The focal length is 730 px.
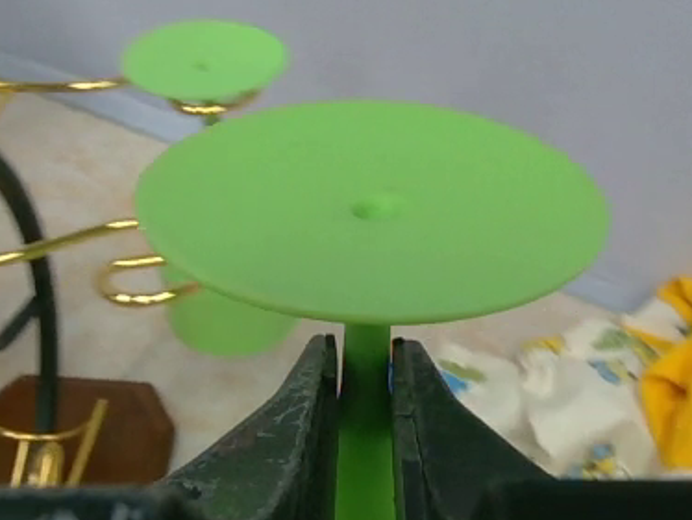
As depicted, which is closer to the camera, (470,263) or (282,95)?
(470,263)

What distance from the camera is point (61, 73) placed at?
766 mm

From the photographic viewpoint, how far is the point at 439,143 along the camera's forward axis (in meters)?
0.142

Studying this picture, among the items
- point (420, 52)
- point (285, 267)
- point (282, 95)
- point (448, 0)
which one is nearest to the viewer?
point (285, 267)

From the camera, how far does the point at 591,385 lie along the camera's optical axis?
447 millimetres

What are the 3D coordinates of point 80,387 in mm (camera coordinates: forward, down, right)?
(501, 87, -179)

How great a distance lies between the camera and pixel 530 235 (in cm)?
11.2

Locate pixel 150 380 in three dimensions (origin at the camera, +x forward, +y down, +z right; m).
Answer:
(0.520, 0.085, -0.137)

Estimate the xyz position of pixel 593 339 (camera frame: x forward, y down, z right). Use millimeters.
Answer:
(497, 56, 173)

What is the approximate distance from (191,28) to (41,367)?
0.717 feet

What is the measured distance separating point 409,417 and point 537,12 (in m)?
0.441

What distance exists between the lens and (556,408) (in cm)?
44.2

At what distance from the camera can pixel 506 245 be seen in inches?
4.32

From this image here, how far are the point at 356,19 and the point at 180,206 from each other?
47.6cm

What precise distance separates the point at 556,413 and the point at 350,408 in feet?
1.128

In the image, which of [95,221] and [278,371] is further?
[95,221]

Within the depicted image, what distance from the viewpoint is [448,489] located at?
76 millimetres

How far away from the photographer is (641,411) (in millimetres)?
432

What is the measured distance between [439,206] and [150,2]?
603 millimetres

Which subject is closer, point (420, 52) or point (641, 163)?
point (641, 163)

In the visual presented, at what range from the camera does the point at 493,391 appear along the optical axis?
484 millimetres

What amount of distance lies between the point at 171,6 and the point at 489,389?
42.5 cm

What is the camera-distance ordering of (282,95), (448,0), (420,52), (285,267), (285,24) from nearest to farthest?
1. (285,267)
2. (448,0)
3. (420,52)
4. (285,24)
5. (282,95)
